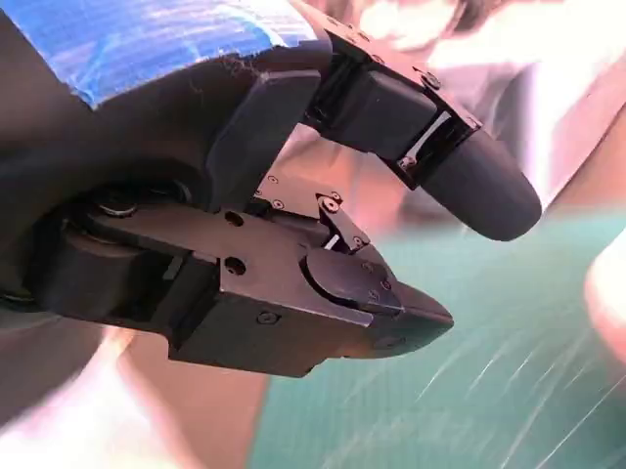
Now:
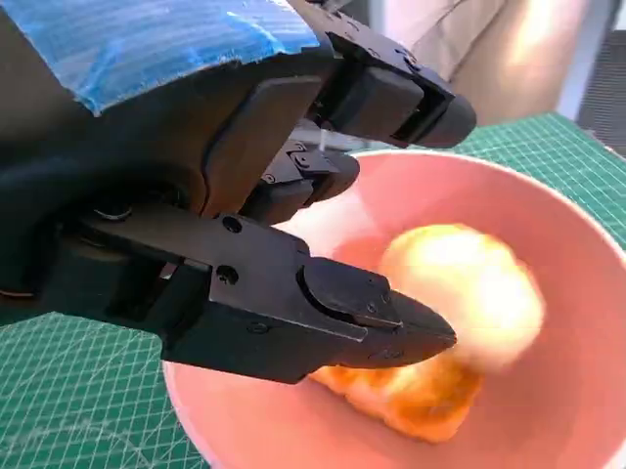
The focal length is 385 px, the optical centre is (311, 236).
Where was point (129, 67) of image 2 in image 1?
moved
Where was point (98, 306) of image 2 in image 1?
on the gripper
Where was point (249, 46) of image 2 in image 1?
moved
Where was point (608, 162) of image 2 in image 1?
out of view
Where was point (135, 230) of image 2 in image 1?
on the gripper
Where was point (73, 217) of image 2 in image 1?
on the gripper
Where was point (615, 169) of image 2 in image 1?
out of view
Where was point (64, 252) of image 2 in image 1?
on the gripper
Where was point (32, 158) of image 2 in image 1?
on the gripper
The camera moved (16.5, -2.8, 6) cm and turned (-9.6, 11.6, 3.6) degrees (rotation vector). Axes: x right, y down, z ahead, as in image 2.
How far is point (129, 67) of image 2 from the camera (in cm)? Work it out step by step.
In image 1: it moved, so can't triangulate
Depth by eye ~ 5.1 cm
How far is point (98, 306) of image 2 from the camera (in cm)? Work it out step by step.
In image 1: it moves with the camera, so can't triangulate
Depth by eye ~ 6.5 cm
